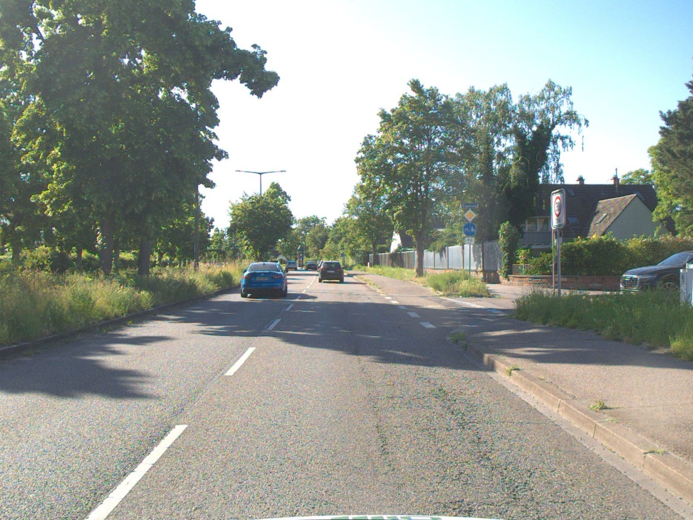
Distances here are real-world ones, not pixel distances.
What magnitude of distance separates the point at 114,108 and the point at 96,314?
26.2ft

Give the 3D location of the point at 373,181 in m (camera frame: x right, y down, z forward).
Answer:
(1.71, -4.78, 44.83)

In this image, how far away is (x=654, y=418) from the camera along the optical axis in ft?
20.3

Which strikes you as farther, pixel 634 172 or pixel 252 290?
pixel 634 172

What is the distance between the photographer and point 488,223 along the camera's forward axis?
144 ft

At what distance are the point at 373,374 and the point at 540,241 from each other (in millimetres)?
55631

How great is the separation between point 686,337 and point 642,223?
51739 mm

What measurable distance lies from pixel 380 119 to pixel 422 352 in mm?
32419

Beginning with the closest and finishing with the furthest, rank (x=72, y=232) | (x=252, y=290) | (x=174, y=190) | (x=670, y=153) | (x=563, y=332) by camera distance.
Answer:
(x=563, y=332), (x=174, y=190), (x=252, y=290), (x=670, y=153), (x=72, y=232)

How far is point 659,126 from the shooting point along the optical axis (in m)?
41.2

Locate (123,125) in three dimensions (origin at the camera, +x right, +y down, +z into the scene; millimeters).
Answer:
(-6829, -3919, 21406)

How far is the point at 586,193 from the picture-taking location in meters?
64.7

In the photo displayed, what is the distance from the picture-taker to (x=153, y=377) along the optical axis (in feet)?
31.3

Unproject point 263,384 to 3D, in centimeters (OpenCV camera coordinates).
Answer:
(-106, 152, 897)

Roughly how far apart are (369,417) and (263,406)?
1.28 m

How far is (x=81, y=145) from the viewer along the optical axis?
1948 centimetres

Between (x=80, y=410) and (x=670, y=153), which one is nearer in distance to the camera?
(x=80, y=410)

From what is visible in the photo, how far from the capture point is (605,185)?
6501 cm

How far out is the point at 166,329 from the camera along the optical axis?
1645 centimetres

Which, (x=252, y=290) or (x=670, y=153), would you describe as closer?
(x=252, y=290)

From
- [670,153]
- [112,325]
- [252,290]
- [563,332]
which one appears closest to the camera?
[563,332]

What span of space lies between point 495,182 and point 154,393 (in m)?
45.5

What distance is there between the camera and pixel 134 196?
21347mm
